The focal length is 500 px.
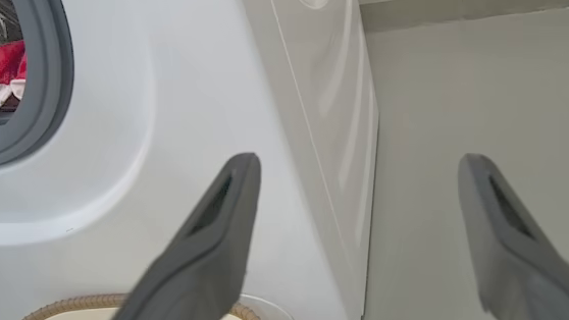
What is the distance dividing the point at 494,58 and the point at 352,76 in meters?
0.469

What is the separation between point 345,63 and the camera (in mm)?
610

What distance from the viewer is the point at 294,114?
1.281ft

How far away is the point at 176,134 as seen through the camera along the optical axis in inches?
15.13

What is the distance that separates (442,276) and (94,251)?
0.399 meters

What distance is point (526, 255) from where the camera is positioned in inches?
3.05

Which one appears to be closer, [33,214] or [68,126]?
[68,126]

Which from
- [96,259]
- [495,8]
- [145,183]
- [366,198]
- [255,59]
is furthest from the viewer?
[495,8]

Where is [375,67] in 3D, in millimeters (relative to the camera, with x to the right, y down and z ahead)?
(194, -198, 1052)

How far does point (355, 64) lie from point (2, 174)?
0.432 metres

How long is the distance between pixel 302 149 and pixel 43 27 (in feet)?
0.674

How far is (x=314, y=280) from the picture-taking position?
1.570 feet

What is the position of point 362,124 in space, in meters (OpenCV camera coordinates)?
(0.109, -0.049, 0.699)

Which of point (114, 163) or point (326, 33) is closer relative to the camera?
point (114, 163)

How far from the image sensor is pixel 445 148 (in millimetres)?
797

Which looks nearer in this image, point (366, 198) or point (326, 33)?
point (326, 33)

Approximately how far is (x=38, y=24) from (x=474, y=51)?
869 mm

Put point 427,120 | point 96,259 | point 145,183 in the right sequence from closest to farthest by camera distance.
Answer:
point 145,183 → point 96,259 → point 427,120

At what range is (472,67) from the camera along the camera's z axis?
95.8cm

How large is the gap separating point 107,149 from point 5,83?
0.539 ft

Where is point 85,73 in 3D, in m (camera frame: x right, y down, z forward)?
(-0.149, -0.065, 0.391)

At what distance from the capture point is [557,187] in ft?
2.205

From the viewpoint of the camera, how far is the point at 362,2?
1.152 metres
